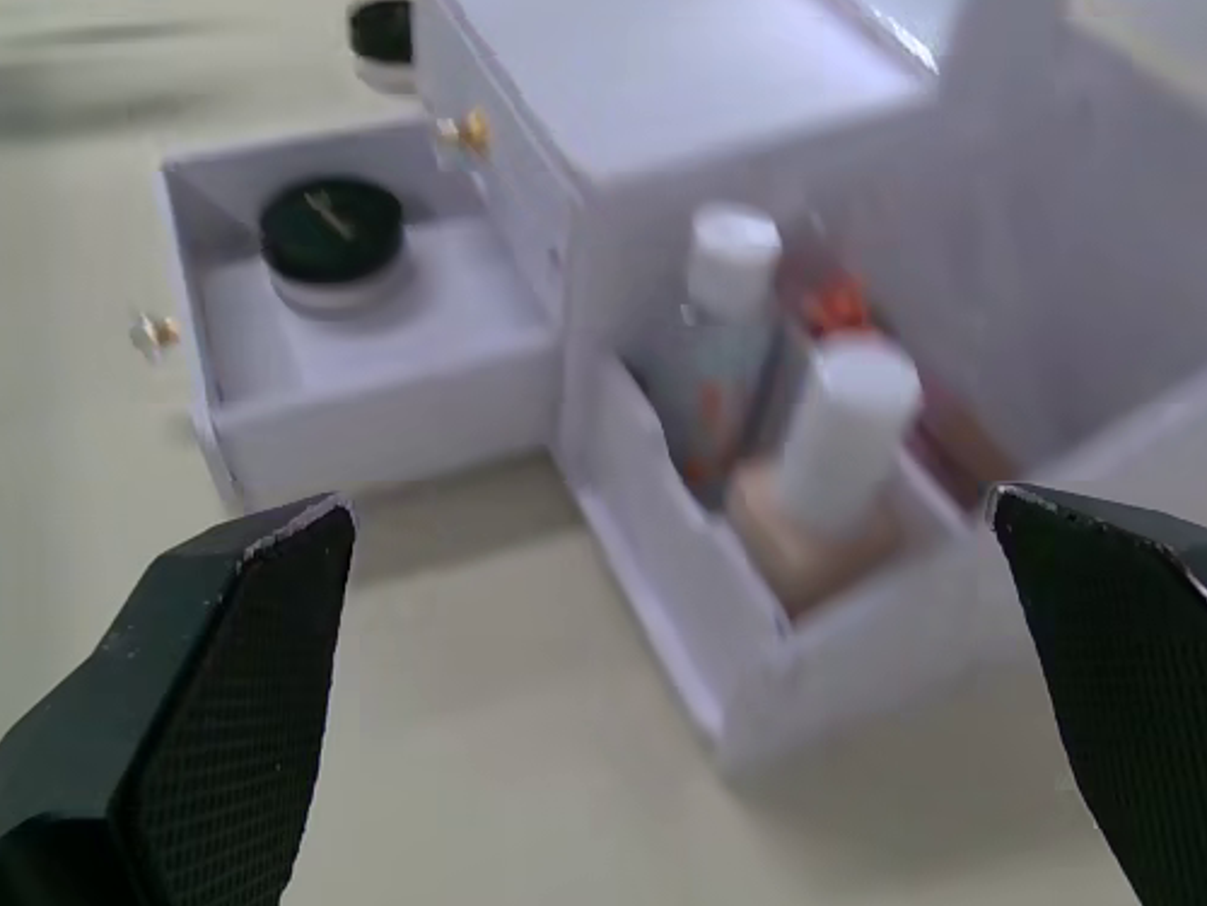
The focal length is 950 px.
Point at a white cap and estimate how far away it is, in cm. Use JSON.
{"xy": [739, 247], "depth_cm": 25.1}
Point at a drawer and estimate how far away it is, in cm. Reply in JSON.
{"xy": [512, 175], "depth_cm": 30.0}
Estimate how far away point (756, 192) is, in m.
0.27
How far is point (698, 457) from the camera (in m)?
0.28
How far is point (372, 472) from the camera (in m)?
0.31
